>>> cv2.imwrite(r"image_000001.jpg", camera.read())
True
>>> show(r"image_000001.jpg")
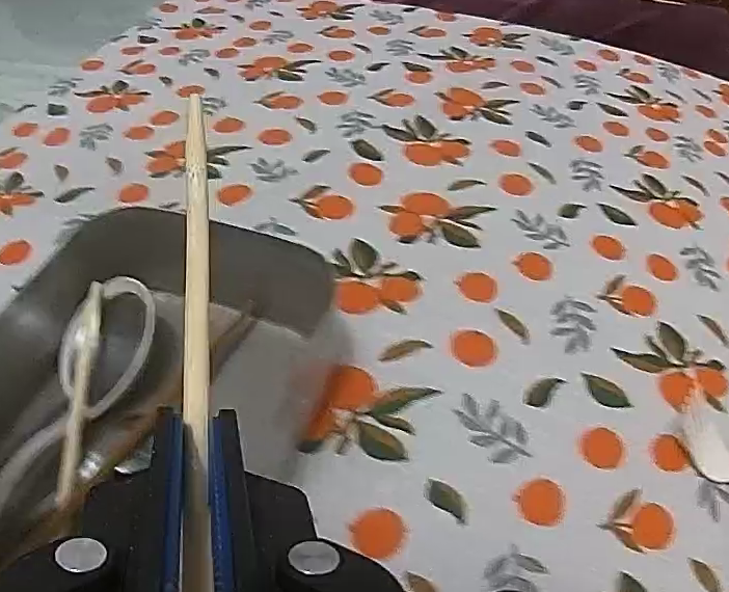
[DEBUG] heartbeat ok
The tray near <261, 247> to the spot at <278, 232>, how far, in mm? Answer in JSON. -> {"result_mm": 79}
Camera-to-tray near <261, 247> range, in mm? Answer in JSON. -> {"result_mm": 268}
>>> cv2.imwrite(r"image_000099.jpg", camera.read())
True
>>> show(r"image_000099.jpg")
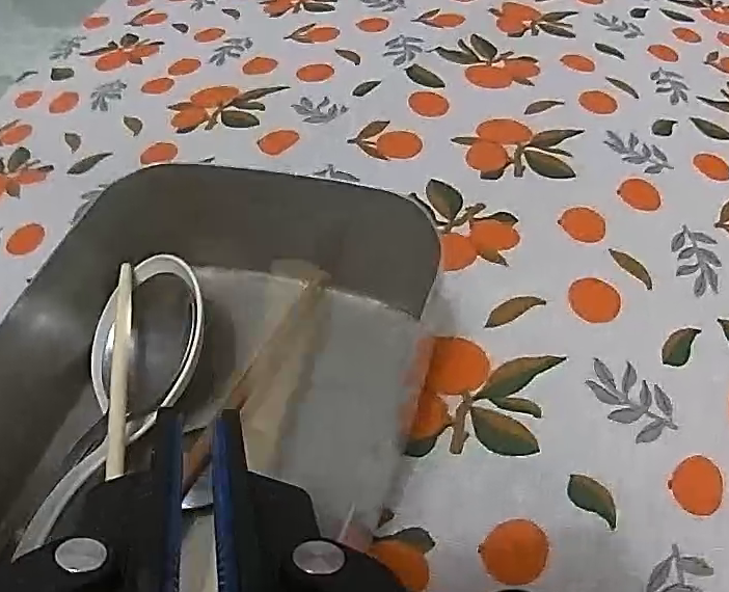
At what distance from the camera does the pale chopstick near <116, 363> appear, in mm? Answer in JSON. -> {"result_mm": 195}
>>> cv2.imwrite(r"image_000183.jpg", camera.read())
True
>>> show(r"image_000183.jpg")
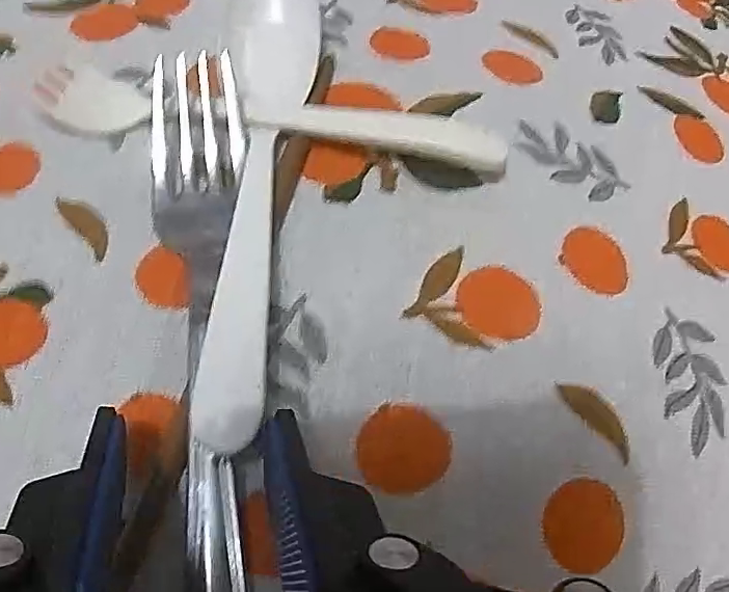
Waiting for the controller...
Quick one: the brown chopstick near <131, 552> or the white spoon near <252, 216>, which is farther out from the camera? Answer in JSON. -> {"result": "white spoon"}
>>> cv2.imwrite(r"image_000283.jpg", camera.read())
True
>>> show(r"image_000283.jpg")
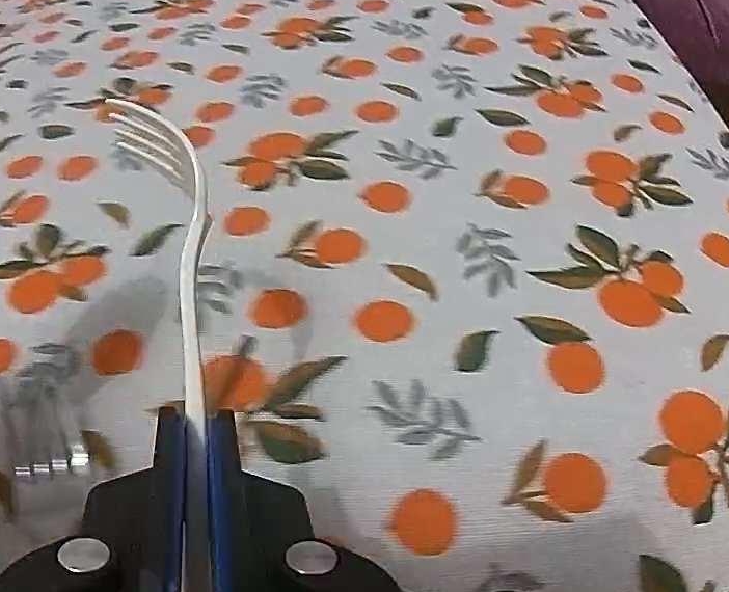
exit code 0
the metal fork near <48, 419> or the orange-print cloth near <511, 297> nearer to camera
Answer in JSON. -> {"result": "metal fork"}
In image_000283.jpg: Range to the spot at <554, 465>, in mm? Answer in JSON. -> {"result_mm": 192}
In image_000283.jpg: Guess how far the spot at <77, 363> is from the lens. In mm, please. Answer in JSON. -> {"result_mm": 217}
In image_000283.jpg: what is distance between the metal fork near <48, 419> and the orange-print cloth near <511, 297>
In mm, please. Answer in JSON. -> {"result_mm": 173}
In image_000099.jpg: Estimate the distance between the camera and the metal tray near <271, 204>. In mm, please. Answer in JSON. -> {"result_mm": 220}
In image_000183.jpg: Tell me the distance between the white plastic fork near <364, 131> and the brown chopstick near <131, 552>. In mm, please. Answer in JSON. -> {"result_mm": 121}
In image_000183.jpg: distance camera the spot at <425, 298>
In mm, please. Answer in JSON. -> {"result_mm": 154}
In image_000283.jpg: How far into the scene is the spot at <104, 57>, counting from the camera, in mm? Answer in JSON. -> {"result_mm": 384}
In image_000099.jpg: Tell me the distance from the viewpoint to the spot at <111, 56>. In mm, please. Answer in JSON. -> {"result_mm": 393}
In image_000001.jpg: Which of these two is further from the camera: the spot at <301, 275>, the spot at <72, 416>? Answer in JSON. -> {"result": "spot at <301, 275>"}
